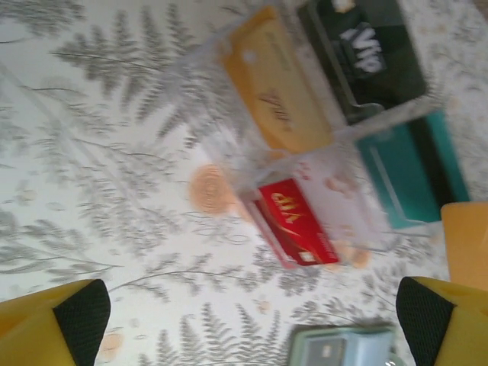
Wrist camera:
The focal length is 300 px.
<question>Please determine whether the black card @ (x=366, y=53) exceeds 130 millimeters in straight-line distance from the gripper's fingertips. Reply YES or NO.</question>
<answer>YES</answer>
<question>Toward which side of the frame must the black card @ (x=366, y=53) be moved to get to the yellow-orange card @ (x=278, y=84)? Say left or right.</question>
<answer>left</answer>
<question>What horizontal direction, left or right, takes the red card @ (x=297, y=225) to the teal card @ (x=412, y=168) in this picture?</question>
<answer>right</answer>
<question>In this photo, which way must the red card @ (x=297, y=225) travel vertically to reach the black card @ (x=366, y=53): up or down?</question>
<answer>up</answer>
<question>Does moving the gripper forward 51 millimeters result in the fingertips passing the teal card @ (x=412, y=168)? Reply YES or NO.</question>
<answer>NO</answer>
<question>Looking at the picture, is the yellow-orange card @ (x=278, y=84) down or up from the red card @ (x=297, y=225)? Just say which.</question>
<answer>up</answer>
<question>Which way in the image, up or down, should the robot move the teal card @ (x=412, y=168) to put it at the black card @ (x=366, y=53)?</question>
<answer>up</answer>
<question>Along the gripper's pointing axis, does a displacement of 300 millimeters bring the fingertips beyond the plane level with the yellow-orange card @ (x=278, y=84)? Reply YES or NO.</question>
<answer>YES</answer>
